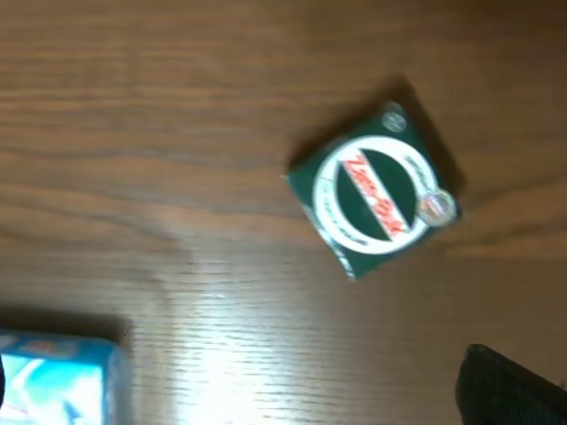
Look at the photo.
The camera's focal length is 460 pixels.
> Edge to edge, how wide is the green Zam-Buk tin seen at (367, 184) (inches)? Leave out the unit.
2.4
